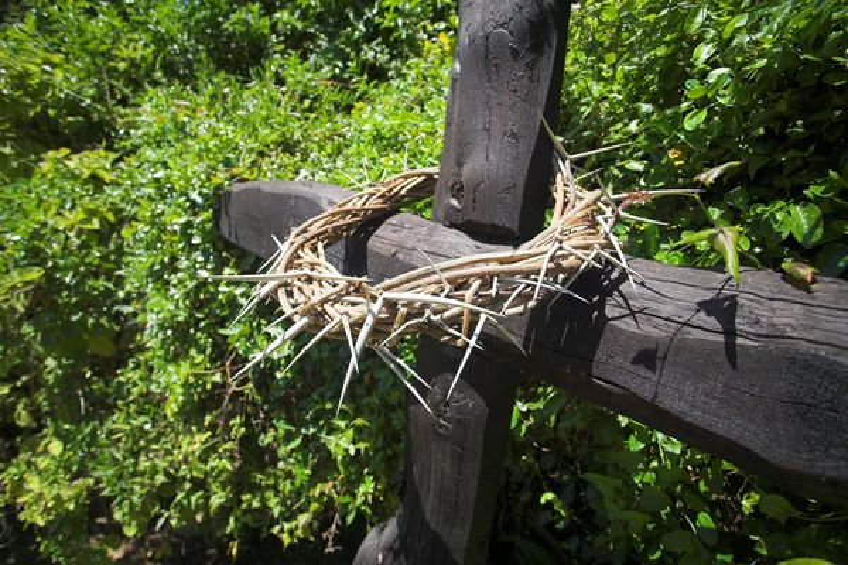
the crown of thorns seen at column 436, row 286 max extent (cm) ... 35
true length of the long white thorn seen at column 283, row 277 (cm) ... 12
the long white thorn seen at column 283, row 277 distance to camera (cm) ... 46
camera-to-crown of thorns seen at column 436, row 286 distance (cm) ... 47
